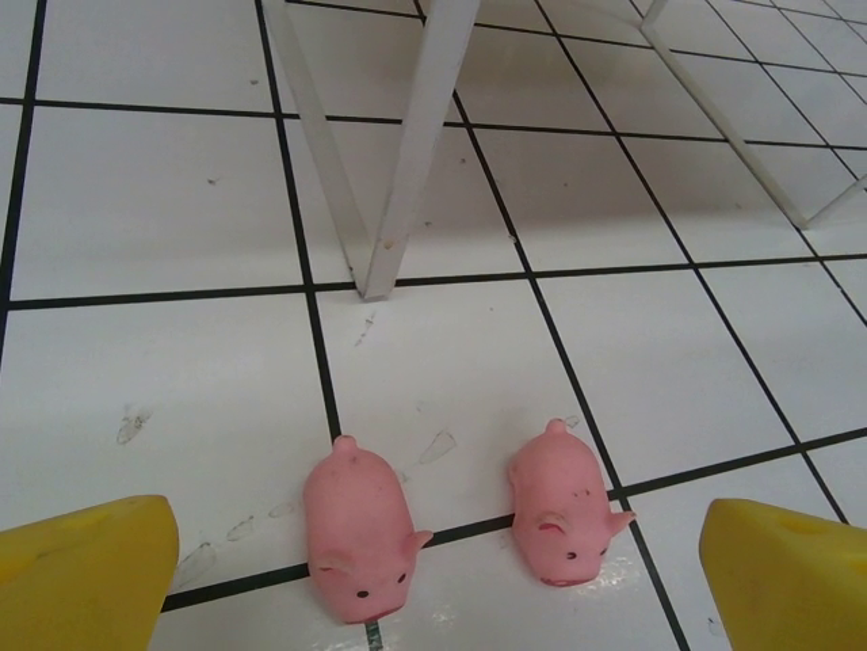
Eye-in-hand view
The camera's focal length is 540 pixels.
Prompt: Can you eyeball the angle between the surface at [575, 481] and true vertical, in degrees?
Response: approx. 88 degrees

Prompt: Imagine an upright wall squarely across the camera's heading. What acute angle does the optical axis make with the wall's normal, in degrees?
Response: approx. 54 degrees

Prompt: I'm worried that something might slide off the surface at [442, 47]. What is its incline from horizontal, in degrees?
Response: approx. 88 degrees

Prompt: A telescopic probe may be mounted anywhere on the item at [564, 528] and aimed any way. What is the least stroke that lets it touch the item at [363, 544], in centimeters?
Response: approx. 3 centimetres

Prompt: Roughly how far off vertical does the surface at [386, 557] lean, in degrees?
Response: approx. 80 degrees

